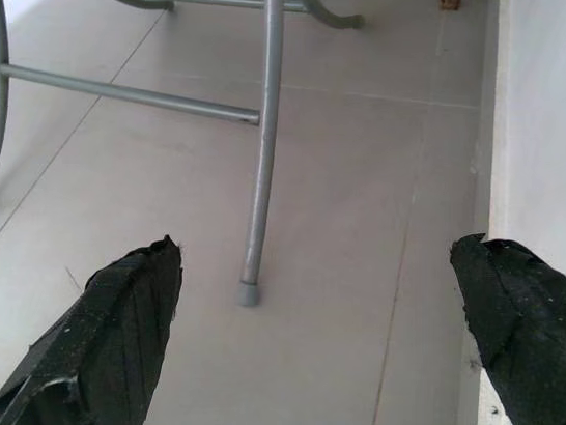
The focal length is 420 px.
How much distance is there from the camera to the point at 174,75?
0.793 m

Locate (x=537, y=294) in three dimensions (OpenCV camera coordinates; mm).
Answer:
(44, 14, 73)

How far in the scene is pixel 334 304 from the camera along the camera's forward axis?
0.517 metres

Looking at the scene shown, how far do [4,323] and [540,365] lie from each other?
0.642 metres

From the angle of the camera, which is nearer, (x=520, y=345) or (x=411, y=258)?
(x=520, y=345)

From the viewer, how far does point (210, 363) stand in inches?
19.11

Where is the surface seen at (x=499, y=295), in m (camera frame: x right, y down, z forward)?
(0.040, 0.015, 0.078)

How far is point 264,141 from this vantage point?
504mm

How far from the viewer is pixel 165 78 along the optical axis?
791mm

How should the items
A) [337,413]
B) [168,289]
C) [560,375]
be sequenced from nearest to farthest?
[560,375] < [168,289] < [337,413]

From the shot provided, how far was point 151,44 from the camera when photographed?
0.861m

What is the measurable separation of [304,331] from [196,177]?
28.7 cm

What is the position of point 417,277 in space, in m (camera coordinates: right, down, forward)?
(0.168, 0.081, 0.529)

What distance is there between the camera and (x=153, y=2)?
870 millimetres

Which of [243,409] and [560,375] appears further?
[243,409]

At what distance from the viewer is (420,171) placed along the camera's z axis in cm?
61.1

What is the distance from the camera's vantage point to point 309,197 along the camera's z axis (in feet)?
1.981

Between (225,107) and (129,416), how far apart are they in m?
0.494

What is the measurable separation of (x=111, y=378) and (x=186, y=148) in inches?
25.16

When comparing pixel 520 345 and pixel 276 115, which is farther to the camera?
pixel 276 115

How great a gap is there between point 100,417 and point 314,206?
1.760 feet

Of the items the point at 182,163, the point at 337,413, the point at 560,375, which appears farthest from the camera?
the point at 182,163

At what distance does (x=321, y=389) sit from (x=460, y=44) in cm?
65.5
